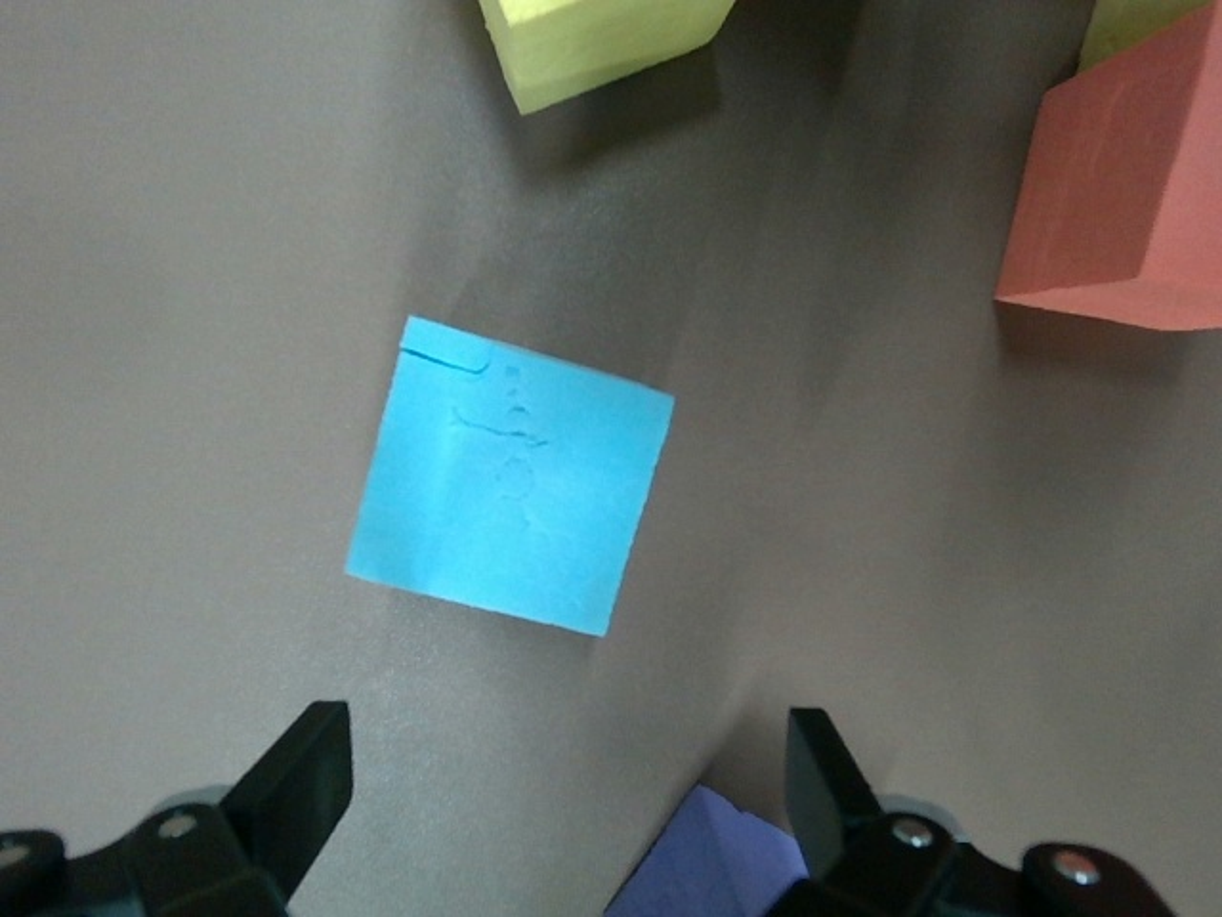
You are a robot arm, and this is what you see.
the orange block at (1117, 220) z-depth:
0.182 meters
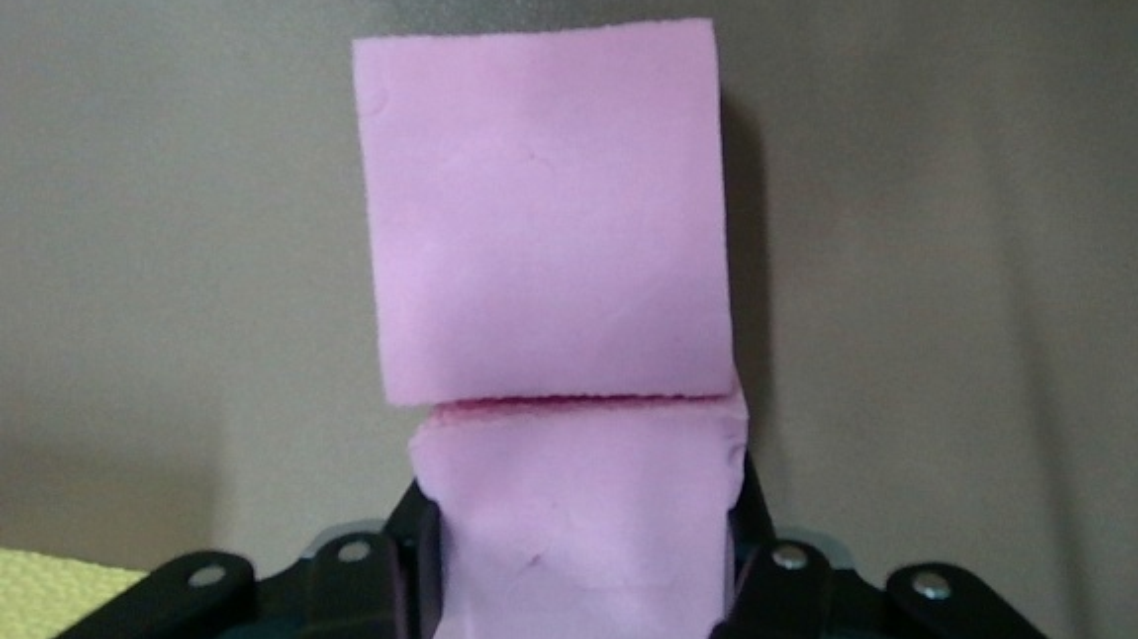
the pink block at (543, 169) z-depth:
0.125 meters
